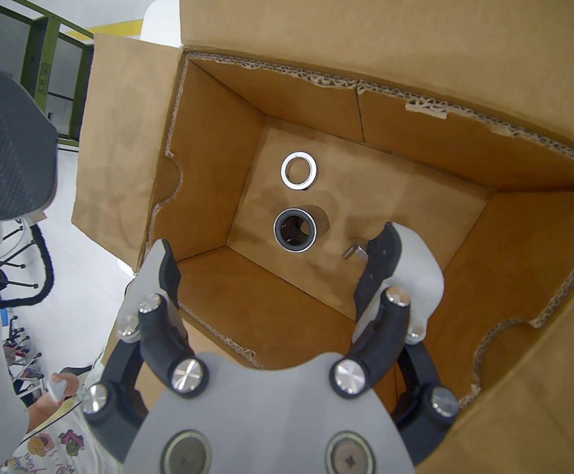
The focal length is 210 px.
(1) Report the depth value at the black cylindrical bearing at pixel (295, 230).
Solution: 27.4 centimetres.
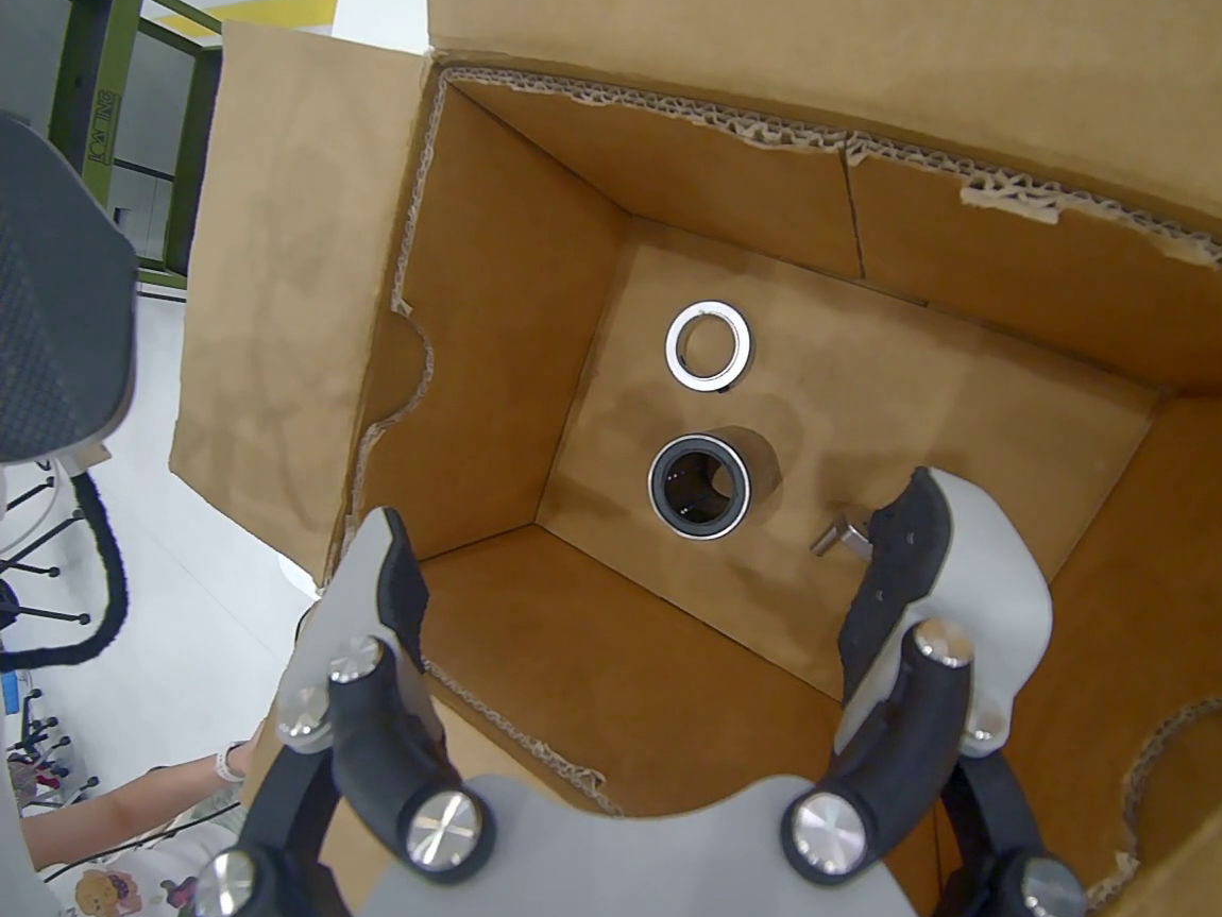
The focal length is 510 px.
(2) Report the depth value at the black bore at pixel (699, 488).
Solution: 27.2 centimetres.
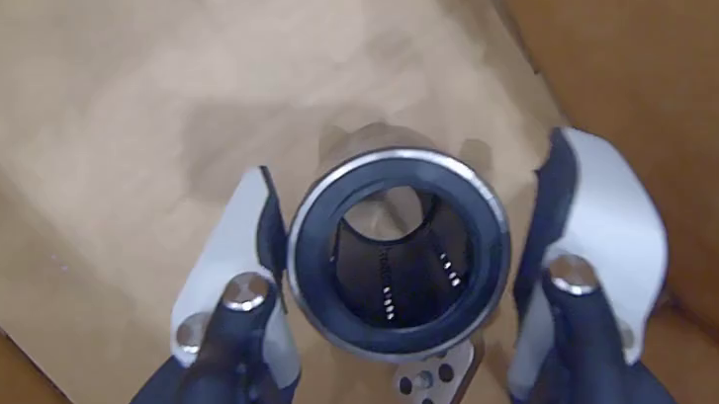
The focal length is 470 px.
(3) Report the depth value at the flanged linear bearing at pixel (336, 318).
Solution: 10.5 centimetres.
